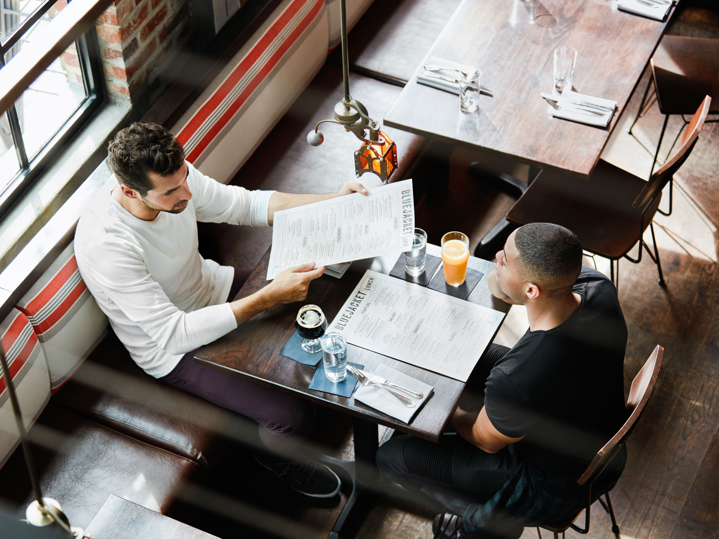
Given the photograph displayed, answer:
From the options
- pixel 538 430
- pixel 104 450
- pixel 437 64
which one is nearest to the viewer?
pixel 538 430

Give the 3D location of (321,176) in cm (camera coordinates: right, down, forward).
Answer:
(-16, -39, 316)

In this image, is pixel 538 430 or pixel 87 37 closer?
pixel 538 430

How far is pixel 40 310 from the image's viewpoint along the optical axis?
7.69 ft

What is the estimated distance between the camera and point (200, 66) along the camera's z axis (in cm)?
306

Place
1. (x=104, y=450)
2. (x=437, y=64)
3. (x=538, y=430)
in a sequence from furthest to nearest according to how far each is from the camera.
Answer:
1. (x=437, y=64)
2. (x=104, y=450)
3. (x=538, y=430)

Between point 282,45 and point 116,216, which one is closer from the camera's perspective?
point 116,216

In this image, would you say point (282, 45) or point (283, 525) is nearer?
point (283, 525)

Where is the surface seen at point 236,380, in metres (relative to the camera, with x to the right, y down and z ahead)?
(-0.40, 0.36, 2.49)

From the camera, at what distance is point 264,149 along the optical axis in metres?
3.31

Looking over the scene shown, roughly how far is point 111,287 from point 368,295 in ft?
2.56

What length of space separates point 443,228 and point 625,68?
3.42ft

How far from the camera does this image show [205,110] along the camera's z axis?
9.60ft

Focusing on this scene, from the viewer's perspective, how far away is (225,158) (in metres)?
3.13

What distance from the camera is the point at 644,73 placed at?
422 cm

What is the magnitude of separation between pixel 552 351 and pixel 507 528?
66 cm

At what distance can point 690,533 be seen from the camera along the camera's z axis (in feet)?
8.63

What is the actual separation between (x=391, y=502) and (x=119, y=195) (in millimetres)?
1417

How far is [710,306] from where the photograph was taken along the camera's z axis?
3.27 metres

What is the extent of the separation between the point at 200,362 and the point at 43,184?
953mm

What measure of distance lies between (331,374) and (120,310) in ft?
2.52

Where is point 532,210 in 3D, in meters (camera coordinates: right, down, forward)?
(0.70, -0.24, 3.08)

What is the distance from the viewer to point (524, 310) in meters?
3.31
